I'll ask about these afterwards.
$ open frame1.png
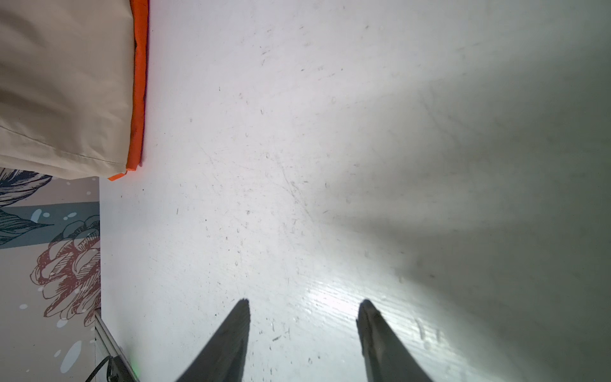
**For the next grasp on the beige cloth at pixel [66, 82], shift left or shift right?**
Left.

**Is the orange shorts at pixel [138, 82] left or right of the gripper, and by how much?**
Left: 9.5 inches.

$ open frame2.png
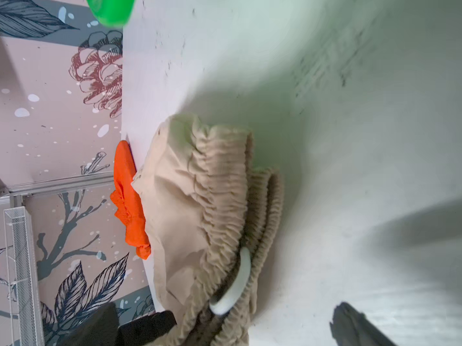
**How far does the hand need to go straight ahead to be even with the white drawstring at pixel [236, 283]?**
Around 1.0 inches.

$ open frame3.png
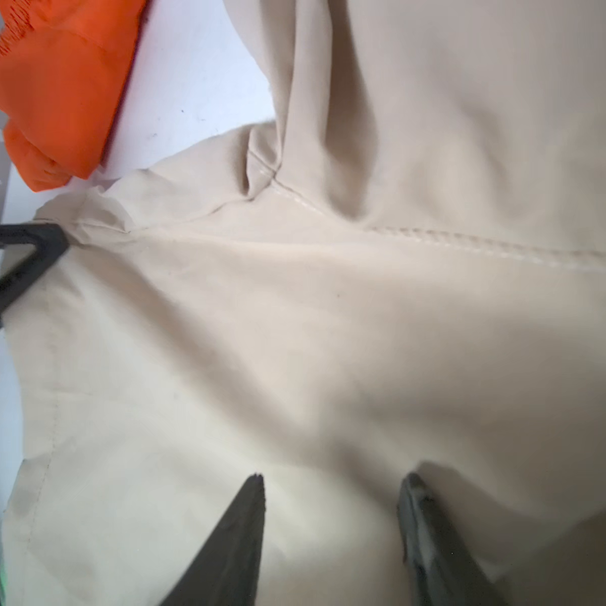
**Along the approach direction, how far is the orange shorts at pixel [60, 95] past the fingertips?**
Around 7.5 inches.

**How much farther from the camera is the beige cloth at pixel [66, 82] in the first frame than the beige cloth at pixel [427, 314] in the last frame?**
6.8 inches.

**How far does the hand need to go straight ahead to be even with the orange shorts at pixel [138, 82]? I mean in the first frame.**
Around 11.4 inches.

